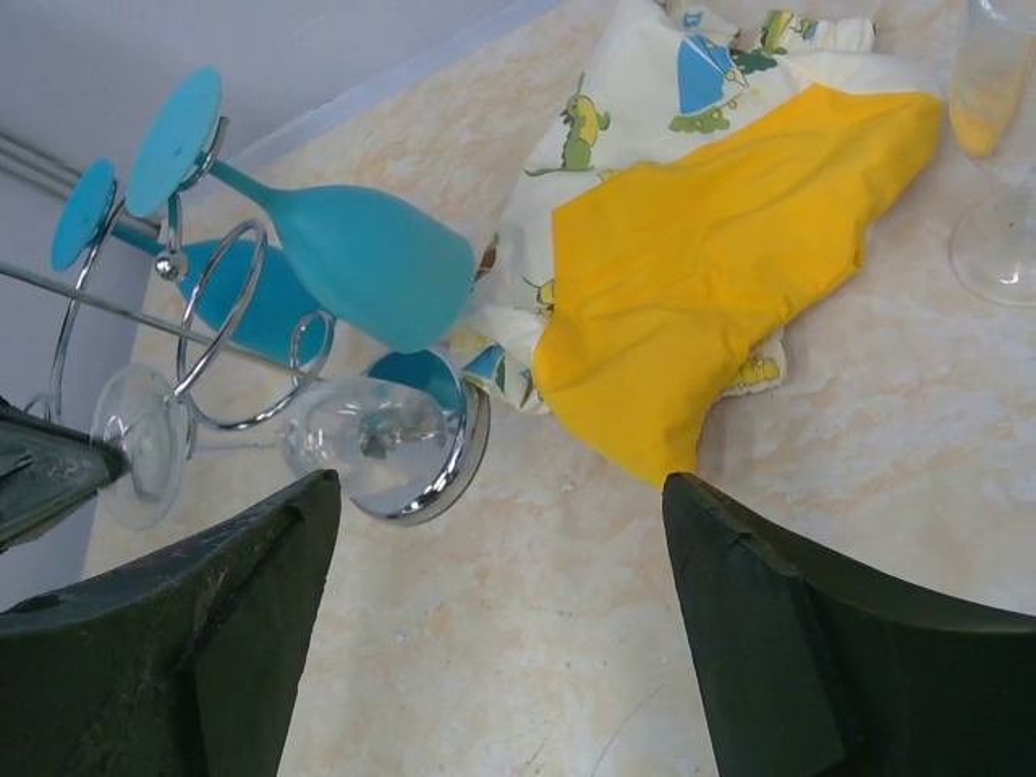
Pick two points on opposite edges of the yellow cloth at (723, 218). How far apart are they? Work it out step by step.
True size ~ 24.6 cm
Edge pixels: (560, 418), (830, 89)
Size in the image = sqrt((830 - 560)**2 + (418 - 89)**2) = 426 px
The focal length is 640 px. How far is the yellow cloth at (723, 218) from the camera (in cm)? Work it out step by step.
Distance = focal length * true size / size in the image = 640 * 24.6 / 426 = 37.0 cm
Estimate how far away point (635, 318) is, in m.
0.380
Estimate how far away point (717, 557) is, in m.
0.110
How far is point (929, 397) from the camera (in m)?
0.321
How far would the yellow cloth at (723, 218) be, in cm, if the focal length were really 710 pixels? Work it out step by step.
Distance = focal length * true size / size in the image = 710 * 24.6 / 426 = 41.0 cm
